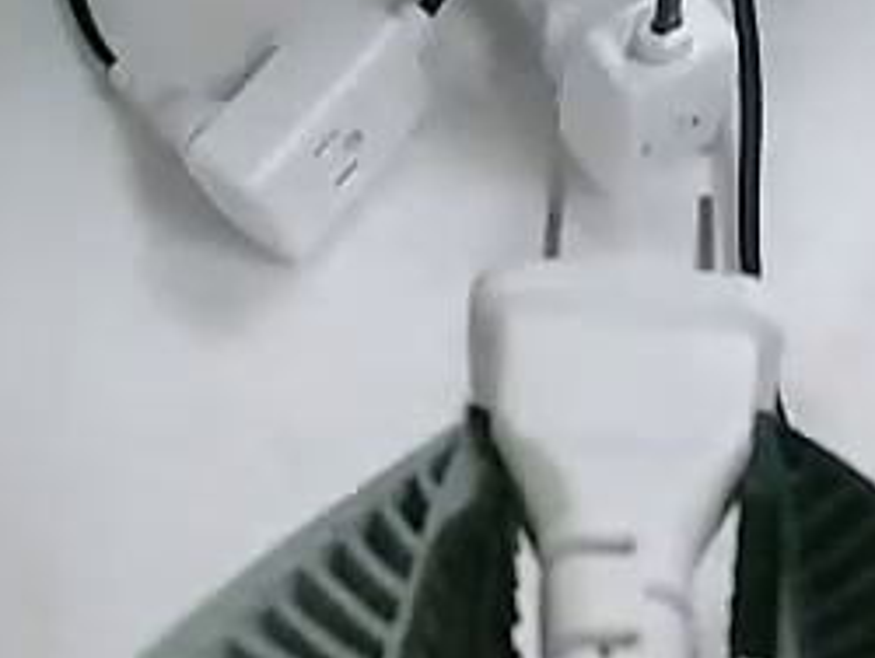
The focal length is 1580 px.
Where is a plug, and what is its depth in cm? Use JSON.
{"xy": [299, 141], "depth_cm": 31.2}
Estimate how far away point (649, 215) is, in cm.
33.6
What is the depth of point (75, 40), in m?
0.359
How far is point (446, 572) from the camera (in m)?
0.109
